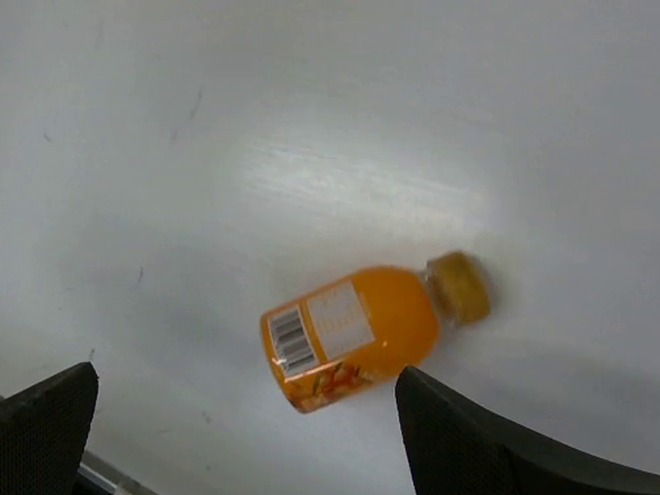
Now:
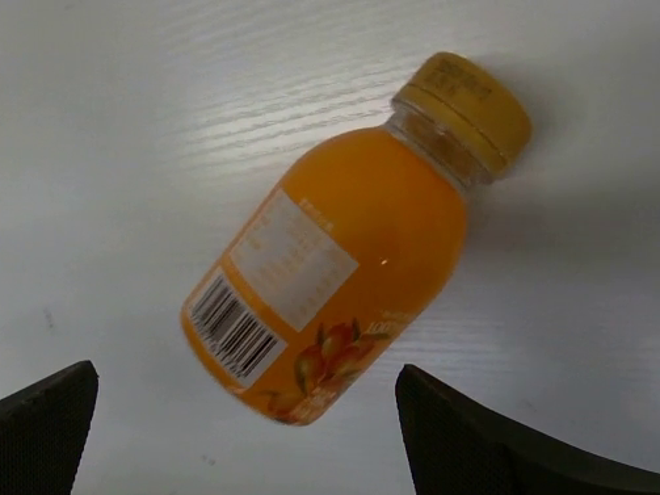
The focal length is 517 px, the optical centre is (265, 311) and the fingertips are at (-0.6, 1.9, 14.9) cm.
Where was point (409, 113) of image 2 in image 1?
[432, 274]
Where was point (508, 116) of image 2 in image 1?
[479, 302]
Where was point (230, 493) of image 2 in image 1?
[210, 445]
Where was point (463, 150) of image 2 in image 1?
[451, 306]
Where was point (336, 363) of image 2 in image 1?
[338, 384]
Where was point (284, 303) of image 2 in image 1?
[327, 342]
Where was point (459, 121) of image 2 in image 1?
[455, 292]
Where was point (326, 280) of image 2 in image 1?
[354, 340]
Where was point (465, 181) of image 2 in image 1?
[445, 320]
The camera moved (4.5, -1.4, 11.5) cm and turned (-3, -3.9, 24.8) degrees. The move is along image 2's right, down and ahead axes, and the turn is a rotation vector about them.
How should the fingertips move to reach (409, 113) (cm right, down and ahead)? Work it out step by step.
Match in image 1: (432, 274)
Lens distortion: small
Without the rotation = (432, 274) rotated by (3, 3.9, -24.8) degrees = (434, 170)
Shift in y = 170 - 113 = 57 px
Pixels from centre = 170 - 311 = -141 px
Depth = (focal length * move down - pixels from centre * move ahead) / shift = (517 * (-1.4) - (-141) * 11.5) / 57 = (-723.8 - (-1621.5)) / 57 = 897.7 / 57 = 15.7 cm
Right of the camera = (x - centre x) * depth / focal length = (409 - 265) * 15.7 / 517 = 4.4 cm
Down from the camera = (y - centre y) * depth / focal length = (113 - 311) * 15.7 / 517 = -6.0 cm
From the fingertips = (right, down, depth) - fingertips = (4.4, -6.0, 15.7) - (-0.6, 1.9, 14.9) = (5.0, -7.9, 0.8) cm
If I closed now, would that point be between the fingertips? no
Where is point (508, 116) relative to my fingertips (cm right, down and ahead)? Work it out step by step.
Match in image 1: (479, 302)
Lens distortion: small
Without the rotation = (479, 302) rotated by (3, 3.9, -24.8) degrees = (491, 175)
Shift in y = 175 - 116 = 59 px
Pixels from centre = 175 - 311 = -136 px
Depth = (focal length * move down - pixels from centre * move ahead) / shift = (517 * (-1.4) - (-136) * 11.5) / 59 = (-723.8 - (-1564)) / 59 = 840.2 / 59 = 14.2 cm
Right of the camera = (x - centre x) * depth / focal length = (508 - 265) * 14.2 / 517 = 6.7 cm
Down from the camera = (y - centre y) * depth / focal length = (116 - 311) * 14.2 / 517 = -5.4 cm
From the fingertips = (right, down, depth) - fingertips = (6.7, -5.4, 14.2) - (-0.6, 1.9, 14.9) = (7.3, -7.3, -0.7) cm
If I closed now, would that point be between the fingertips? no
